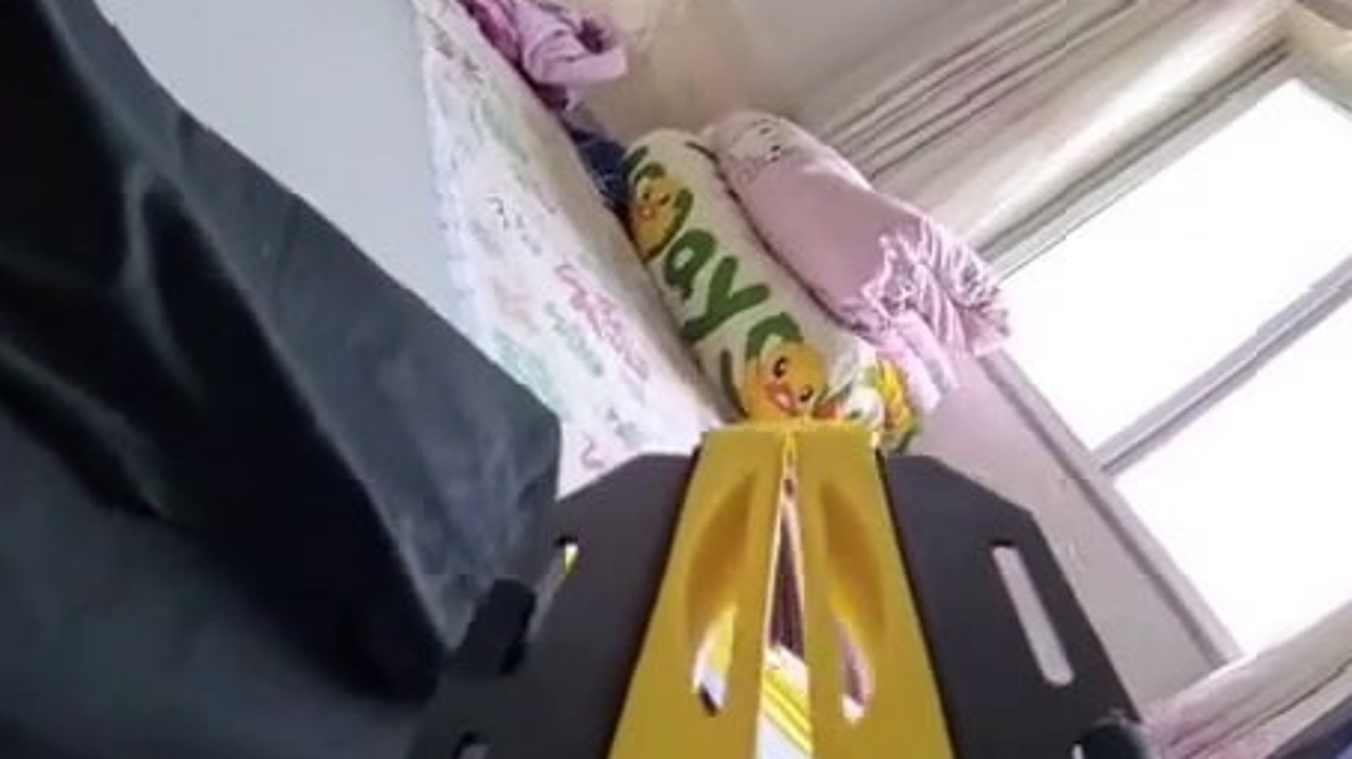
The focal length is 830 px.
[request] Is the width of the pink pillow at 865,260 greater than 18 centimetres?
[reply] yes
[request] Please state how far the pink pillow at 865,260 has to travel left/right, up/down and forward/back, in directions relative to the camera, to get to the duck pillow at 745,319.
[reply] 21.9 centimetres left, 10.2 centimetres down, 6.6 centimetres forward
